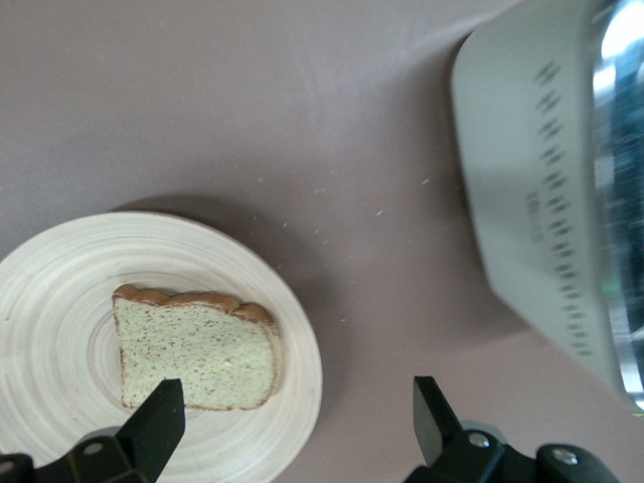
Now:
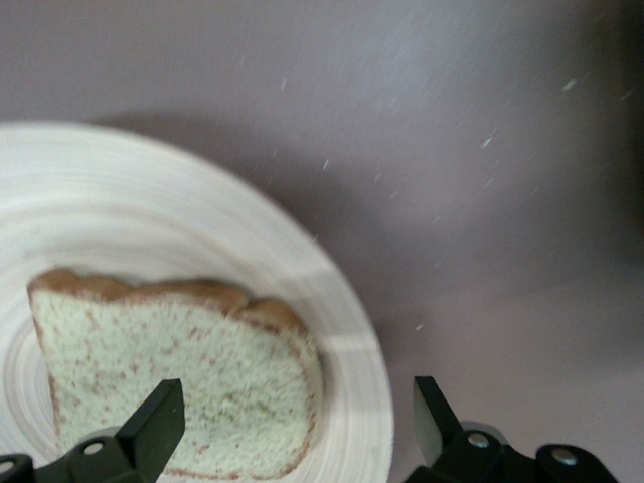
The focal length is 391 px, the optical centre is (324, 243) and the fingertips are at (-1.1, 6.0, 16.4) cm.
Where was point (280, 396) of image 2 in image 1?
[257, 359]
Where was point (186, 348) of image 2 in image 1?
[203, 332]
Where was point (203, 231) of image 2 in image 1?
[214, 266]
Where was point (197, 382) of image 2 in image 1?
[209, 352]
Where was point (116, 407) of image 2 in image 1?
[159, 367]
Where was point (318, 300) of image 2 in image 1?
[279, 305]
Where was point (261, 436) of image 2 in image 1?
[246, 383]
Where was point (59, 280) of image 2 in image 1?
[129, 292]
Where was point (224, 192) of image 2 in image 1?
[226, 246]
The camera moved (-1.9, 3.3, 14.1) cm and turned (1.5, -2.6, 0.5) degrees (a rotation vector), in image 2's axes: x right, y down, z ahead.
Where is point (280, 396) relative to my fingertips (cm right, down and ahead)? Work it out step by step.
In image 1: (257, 359)
Lens distortion: small
Without the rotation = (257, 359) rotated by (-1.5, 2.6, -0.5) degrees = (276, 370)
Parallax in y = 370 − 396 = -26 px
Pixels from centre = 370 − 243 = 127 px
Depth = (focal length × move down − pixels from centre × move ahead) / parallax = (391 × 3.3 − 127 × 14.1) / (-26) = (1290.3 − 1790.7) / (-26) = -500.4 / (-26) = 19.2 cm
Right of the camera = (x − centre x) × depth / focal length = (280 − 324) × 19.2 / 391 = -2.2 cm
Down from the camera = (y − centre y) × depth / focal length = (396 − 243) × 19.2 / 391 = 7.5 cm
From the fingertips = (right, down, depth) − fingertips = (-2.2, 7.5, 19.2) − (-1.1, 6.0, 16.4) = (-1.1, 1.5, 2.8) cm
Between the fingers? no
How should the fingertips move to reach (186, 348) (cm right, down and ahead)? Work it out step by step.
In image 1: (203, 332)
Lens distortion: small
Without the rotation = (203, 332) rotated by (-1.5, 2.6, -0.5) degrees = (222, 343)
Parallax in x = 222 − 186 = 36 px
Pixels from centre = 222 − 324 = -102 px
Depth = (focal length × move right − pixels from centre × move ahead) / parallax = (391 × (-1.9) − (-102) × 14.1) / 36 = (-742.9 − (-1438.2)) / 36 = 695.3 / 36 = 19.3 cm
Right of the camera = (x − centre x) × depth / focal length = (186 − 324) × 19.3 / 391 = -6.8 cm
Down from the camera = (y − centre y) × depth / focal length = (348 − 243) × 19.3 / 391 = 5.2 cm
From the fingertips = (right, down, depth) − fingertips = (-6.8, 5.2, 19.3) − (-1.1, 6.0, 16.4) = (-5.7, -0.8, 2.9) cm
Between the fingers? no
